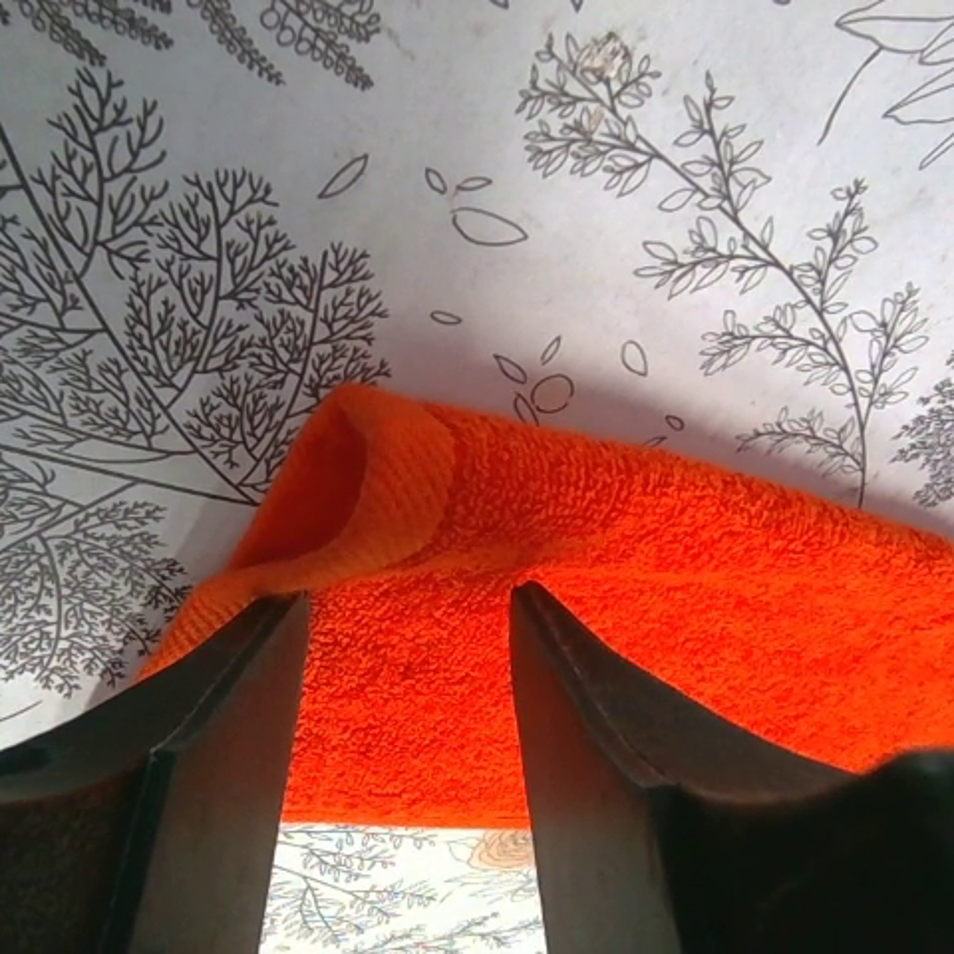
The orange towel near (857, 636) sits 11.6 centimetres from the gripper's fingertips.
